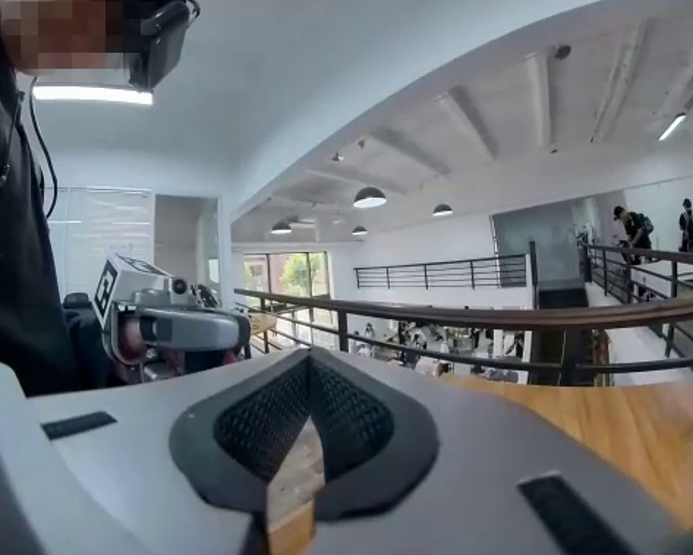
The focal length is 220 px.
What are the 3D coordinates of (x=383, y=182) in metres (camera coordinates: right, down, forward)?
(0.887, -2.169, 4.863)

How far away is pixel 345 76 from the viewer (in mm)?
1049

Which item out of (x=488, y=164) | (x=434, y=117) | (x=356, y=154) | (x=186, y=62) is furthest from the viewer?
(x=488, y=164)

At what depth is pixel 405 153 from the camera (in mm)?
3624

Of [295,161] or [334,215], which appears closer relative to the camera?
[295,161]

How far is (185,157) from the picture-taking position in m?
2.011

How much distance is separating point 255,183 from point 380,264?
5.397m

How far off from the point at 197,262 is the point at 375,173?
12.788ft

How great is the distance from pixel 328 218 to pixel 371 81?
5.142m

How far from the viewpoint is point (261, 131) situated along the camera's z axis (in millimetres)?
1862

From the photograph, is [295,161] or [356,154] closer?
[295,161]

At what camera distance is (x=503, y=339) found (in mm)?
4786

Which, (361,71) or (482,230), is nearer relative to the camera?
(361,71)

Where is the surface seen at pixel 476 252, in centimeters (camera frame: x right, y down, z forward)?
(311.9, -52.9, 503.6)

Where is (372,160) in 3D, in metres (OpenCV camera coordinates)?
(0.556, -2.228, 3.941)

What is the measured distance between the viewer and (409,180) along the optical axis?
5022 mm

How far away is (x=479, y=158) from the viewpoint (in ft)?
13.451

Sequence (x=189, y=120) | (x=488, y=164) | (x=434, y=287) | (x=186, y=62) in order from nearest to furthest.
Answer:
(x=186, y=62) < (x=189, y=120) < (x=488, y=164) < (x=434, y=287)

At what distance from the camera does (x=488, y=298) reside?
4.943 metres

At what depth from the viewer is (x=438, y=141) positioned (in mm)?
3502

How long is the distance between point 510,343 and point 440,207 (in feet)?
11.623

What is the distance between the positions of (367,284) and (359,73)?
6.635 metres

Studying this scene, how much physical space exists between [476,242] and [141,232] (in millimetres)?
6222
